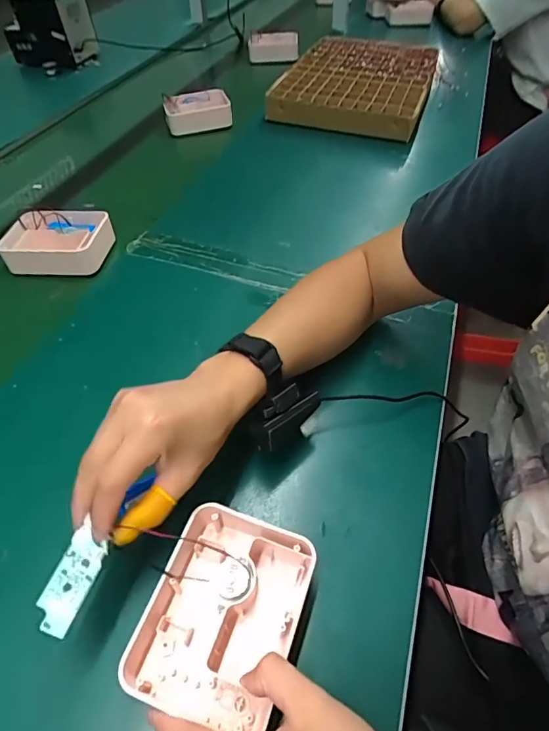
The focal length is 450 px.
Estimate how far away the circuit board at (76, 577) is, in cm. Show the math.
Opposite edges: (92, 535), (40, 631)
Real size ≈ 6.9 cm
Apparent size = √((92 − 40)² + (631 − 535)²) = 109 px
Distance = focal length × real size / apparent size = 450 × 6.9 / 109 = 28.5 cm
